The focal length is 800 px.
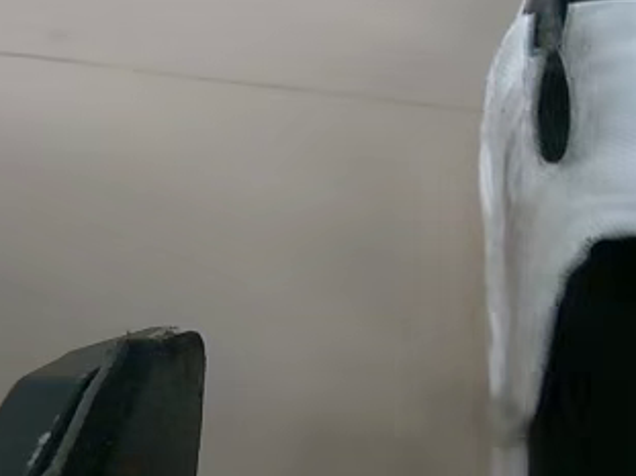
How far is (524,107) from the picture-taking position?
146 millimetres

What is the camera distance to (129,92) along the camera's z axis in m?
0.22

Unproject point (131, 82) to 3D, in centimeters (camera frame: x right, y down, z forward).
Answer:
(-4.9, -4.1, 22.1)

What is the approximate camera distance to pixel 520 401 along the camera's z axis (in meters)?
0.13

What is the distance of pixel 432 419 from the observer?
0.14 m

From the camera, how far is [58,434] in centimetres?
6.7

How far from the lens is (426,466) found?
0.424ft

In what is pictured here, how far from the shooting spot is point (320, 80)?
213 mm

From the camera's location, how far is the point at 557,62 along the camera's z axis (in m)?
0.15

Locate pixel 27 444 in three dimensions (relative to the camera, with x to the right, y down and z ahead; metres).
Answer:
(-0.023, 0.017, 0.066)

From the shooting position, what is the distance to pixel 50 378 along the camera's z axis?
7.7cm

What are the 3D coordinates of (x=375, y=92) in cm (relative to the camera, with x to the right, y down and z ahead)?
(1.5, -3.7, 20.7)
